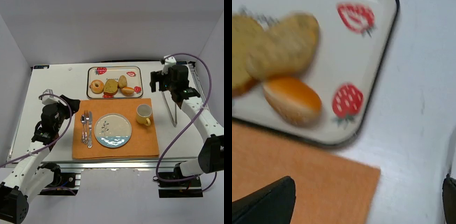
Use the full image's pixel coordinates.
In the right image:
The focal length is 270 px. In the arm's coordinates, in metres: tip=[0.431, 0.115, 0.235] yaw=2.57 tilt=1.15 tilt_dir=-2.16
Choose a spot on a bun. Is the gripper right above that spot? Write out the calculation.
Bun: at (292, 99)
Going straight down, the gripper lands at: (369, 209)
Error right in the image ≈ -0.099 m
Error up in the image ≈ 0.130 m
Image right, in the arm's axes = (cos(yaw), sin(yaw)) = (cos(2.57), sin(2.57)) = (-0.841, 0.541)
Image up, in the arm's axes = (-sin(yaw), cos(yaw)) = (-0.541, -0.841)
Move = error right * image right + error up * image up = -0.099 * (-0.841, 0.541) + 0.130 * (-0.541, -0.841) = (0.013, -0.163) m
Target = tip + move = (0.431, 0.115) + (0.013, -0.163) = (0.444, -0.048) m
Length of the move = sqrt(0.013^2 + (-0.163)^2) = 0.164 m
Lined up (within 0.02 m)? 0.164 >= 0.02, so no
